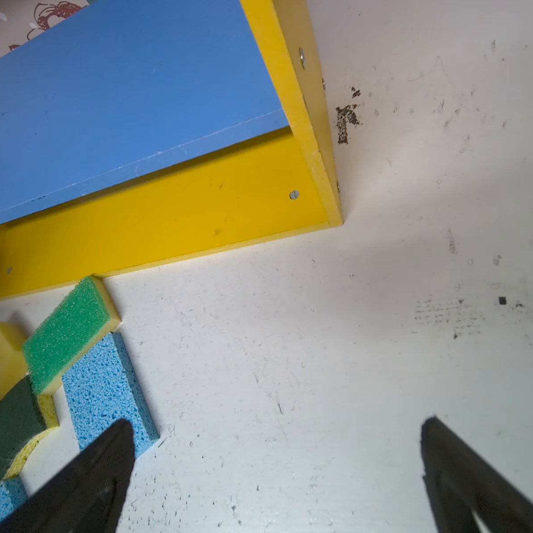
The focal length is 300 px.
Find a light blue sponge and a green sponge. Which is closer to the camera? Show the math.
Light blue sponge: at (105, 398), depth ≈ 30.0 cm
Green sponge: at (85, 317), depth ≈ 33.7 cm
Comparison: 30.0 < 33.7
Closer to the camera: light blue sponge
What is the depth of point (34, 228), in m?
0.434
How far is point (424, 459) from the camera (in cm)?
9.2
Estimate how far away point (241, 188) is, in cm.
32.3
